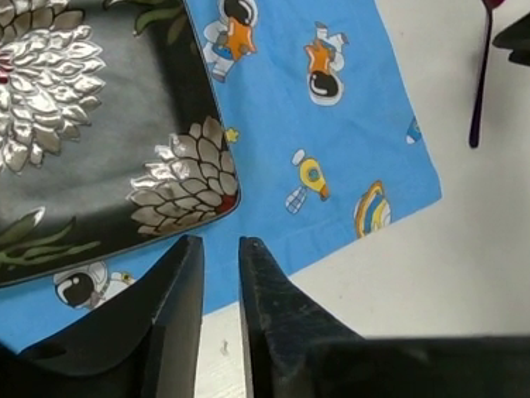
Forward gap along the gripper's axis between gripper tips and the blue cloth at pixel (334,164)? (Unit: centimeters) It's 22.4 cm.
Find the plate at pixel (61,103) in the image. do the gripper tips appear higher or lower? In the image, the gripper tips appear lower than the plate at pixel (61,103).
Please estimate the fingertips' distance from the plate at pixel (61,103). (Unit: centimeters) roughly 25.7 cm
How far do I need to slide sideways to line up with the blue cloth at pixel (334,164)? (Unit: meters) Roughly 0.087 m right.
